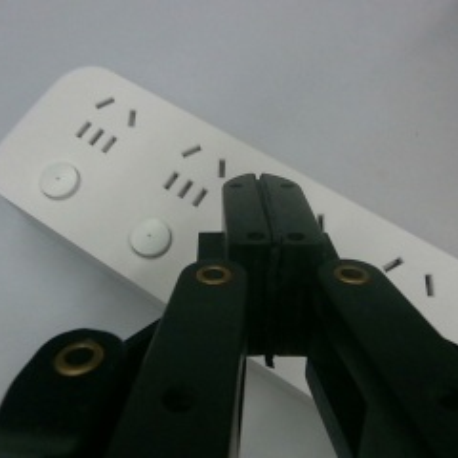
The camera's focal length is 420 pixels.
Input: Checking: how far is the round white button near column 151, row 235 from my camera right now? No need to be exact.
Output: 15 cm or so.
